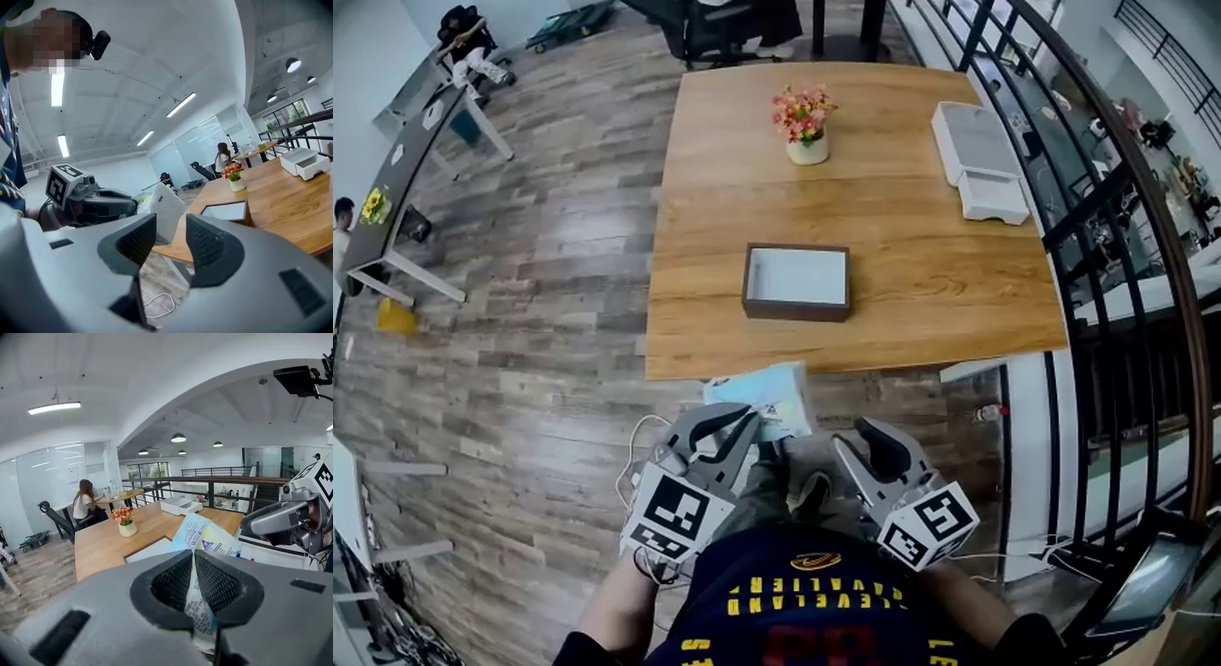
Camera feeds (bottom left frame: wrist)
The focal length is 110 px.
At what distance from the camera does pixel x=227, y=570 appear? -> 6.0 cm.
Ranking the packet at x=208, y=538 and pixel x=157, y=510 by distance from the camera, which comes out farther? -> Pixel x=157, y=510.
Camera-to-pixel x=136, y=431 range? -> 242.7 cm.
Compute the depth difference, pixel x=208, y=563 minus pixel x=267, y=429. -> -320.0 cm.
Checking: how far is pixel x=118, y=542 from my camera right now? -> 64.9 cm.
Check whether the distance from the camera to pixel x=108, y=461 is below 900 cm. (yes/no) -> Yes.
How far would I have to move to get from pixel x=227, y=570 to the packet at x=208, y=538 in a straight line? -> 5.9 cm.
